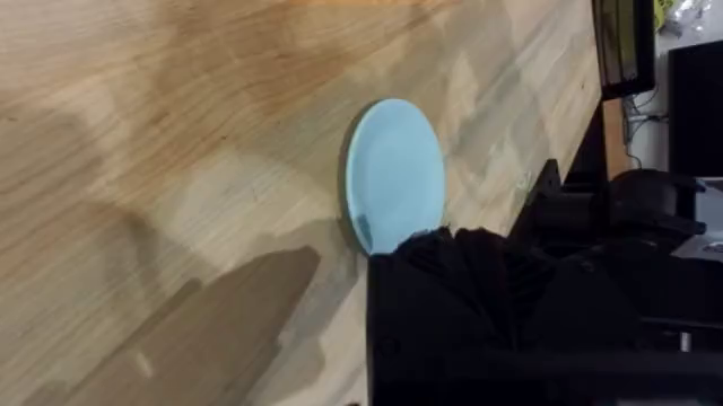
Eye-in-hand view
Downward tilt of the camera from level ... 40 degrees
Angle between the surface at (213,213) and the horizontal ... 0 degrees
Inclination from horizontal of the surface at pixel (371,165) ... 4 degrees
